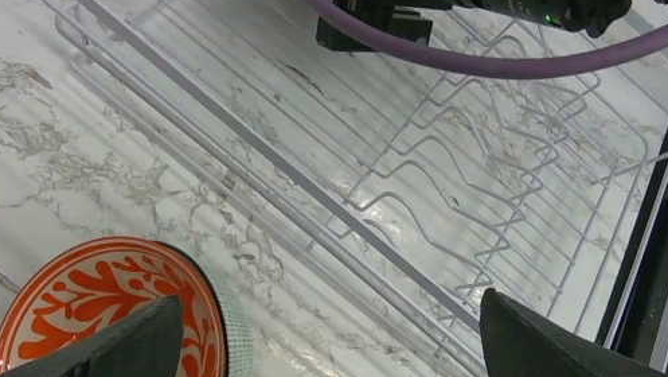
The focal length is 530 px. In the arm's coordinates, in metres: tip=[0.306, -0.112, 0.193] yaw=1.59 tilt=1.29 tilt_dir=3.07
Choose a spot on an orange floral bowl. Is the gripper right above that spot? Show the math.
Orange floral bowl: at (105, 278)
Spot straight below the gripper: (257, 371)
Offset right in the picture ≈ -0.077 m
Offset up in the picture ≈ 0.045 m
Picture right, in the arm's axes = (cos(yaw), sin(yaw)) = (cos(1.59), sin(1.59)) = (-0.019, 1.000)
Picture up, in the arm's axes = (-sin(yaw), cos(yaw)) = (-1.000, -0.019)
Move = offset right × picture right + offset up × picture up = -0.077 × (-0.019, 1.000) + 0.045 × (-1.000, -0.019) = (-0.044, -0.078) m
New position = tip + move = (0.306, -0.112) + (-0.044, -0.078) = (0.262, -0.190) m
Length of the move = √((-0.044)² + (-0.078)²) = 0.090 m
Lined up (within 0.02 m)? 0.090 ≥ 0.02, so no
